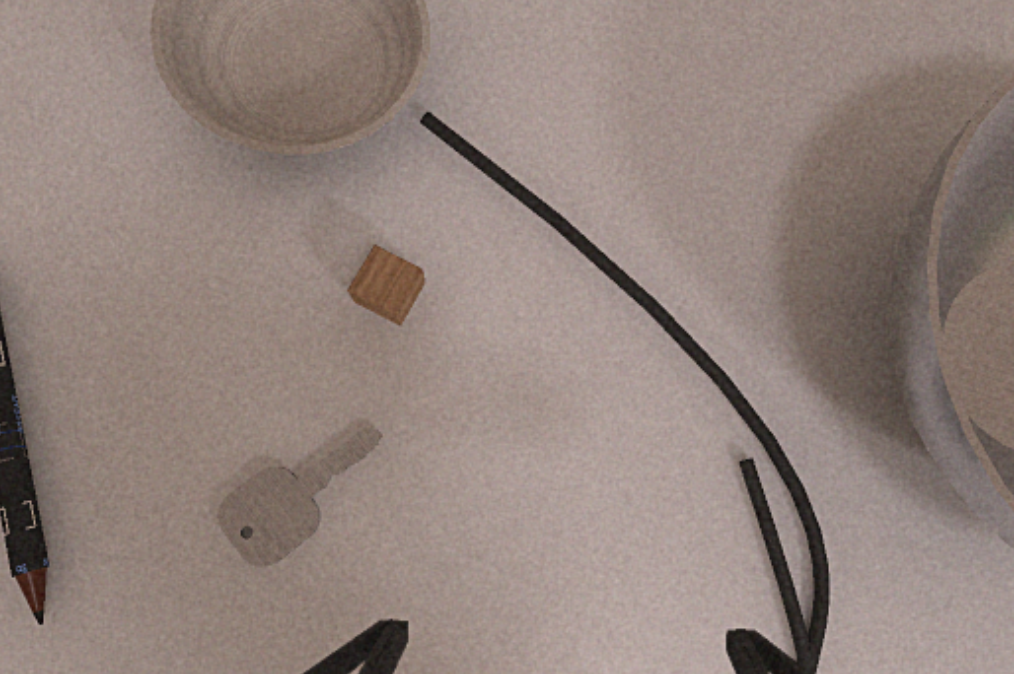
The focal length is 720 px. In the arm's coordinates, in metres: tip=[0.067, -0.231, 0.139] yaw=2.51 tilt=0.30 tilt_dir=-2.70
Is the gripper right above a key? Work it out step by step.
Key: pixel (285, 503)
Spot straight below the gripper: (519, 563)
Error right in the picture ≈ -0.081 m
Error up in the picture ≈ 0.019 m
Picture right, in the arm's axes = (cos(yaw), sin(yaw)) = (cos(2.51), sin(2.51)) = (-0.807, 0.590)
Picture up, in the arm's axes = (-sin(yaw), cos(yaw)) = (-0.590, -0.807)
Move = error right × picture right + error up × picture up = -0.081 × (-0.807, 0.590) + 0.019 × (-0.590, -0.807) = (0.054, -0.063) m
Target = tip + move = (0.067, -0.231) + (0.054, -0.063) = (0.121, -0.294) m
Length of the move = √(0.054² + (-0.063)²) = 0.083 m
Lined up (within 0.02 m)? 0.083 ≥ 0.02, so no
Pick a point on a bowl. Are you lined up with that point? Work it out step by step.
Bowl: pixel (290, 34)
Spot straight below the gripper: (519, 563)
Error right in the picture ≈ -0.095 m
Error up in the picture ≈ 0.194 m
Picture right, in the arm's axes = (cos(yaw), sin(yaw)) = (cos(2.51), sin(2.51)) = (-0.807, 0.590)
Picture up, in the arm's axes = (-sin(yaw), cos(yaw)) = (-0.590, -0.807)
Move = error right × picture right + error up × picture up = -0.095 × (-0.807, 0.590) + 0.194 × (-0.590, -0.807) = (-0.038, -0.213) m
Target = tip + move = (0.067, -0.231) + (-0.038, -0.213) = (0.029, -0.444) m
Length of the move = √((-0.038)² + (-0.213)²) = 0.216 m
Lined up (within 0.02 m)? 0.216 ≥ 0.02, so no
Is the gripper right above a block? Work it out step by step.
Block: pixel (387, 284)
Spot straight below the gripper: (519, 563)
Error right in the picture ≈ -0.050 m
Error up in the picture ≈ 0.094 m
Picture right, in the arm's axes = (cos(yaw), sin(yaw)) = (cos(2.51), sin(2.51)) = (-0.807, 0.590)
Picture up, in the arm's axes = (-sin(yaw), cos(yaw)) = (-0.590, -0.807)
Move = error right × picture right + error up × picture up = -0.050 × (-0.807, 0.590) + 0.094 × (-0.590, -0.807) = (-0.015, -0.105) m
Target = tip + move = (0.067, -0.231) + (-0.015, -0.105) = (0.052, -0.336) m
Length of the move = √((-0.015)² + (-0.105)²) = 0.106 m
Lined up (within 0.02 m)? 0.106 ≥ 0.02, so no
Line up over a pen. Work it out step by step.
Pen: pixel (2, 426)
Spot straight below the gripper: (519, 563)
Error right in the picture ≈ -0.168 m
Error up in the picture ≈ 0.041 m
Picture right, in the arm's axes = (cos(yaw), sin(yaw)) = (cos(2.51), sin(2.51)) = (-0.807, 0.590)
Picture up, in the arm's axes = (-sin(yaw), cos(yaw)) = (-0.590, -0.807)
Move = error right × picture right + error up × picture up = -0.168 × (-0.807, 0.590) + 0.041 × (-0.590, -0.807) = (0.111, -0.132) m
Target = tip + move = (0.067, -0.231) + (0.111, -0.132) = (0.178, -0.363) m
Length of the move = √(0.111² + (-0.132)²) = 0.172 m
Already lined up (within 0.02 m)? 0.172 ≥ 0.02, so no
